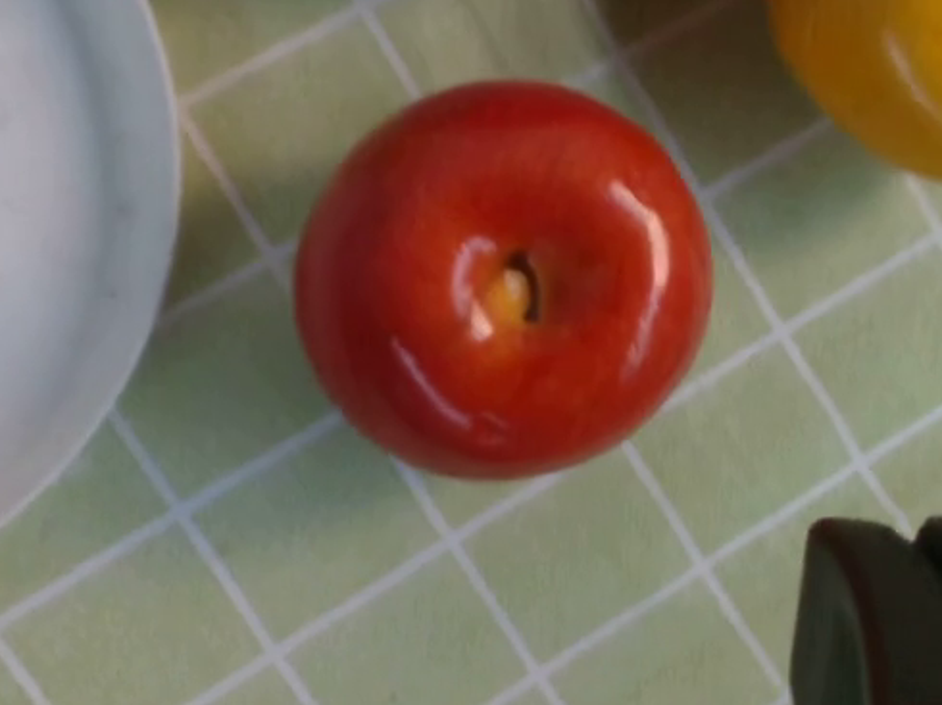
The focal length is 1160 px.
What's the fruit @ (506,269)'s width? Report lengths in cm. 7.5 cm.
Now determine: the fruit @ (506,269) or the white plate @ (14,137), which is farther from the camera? The white plate.
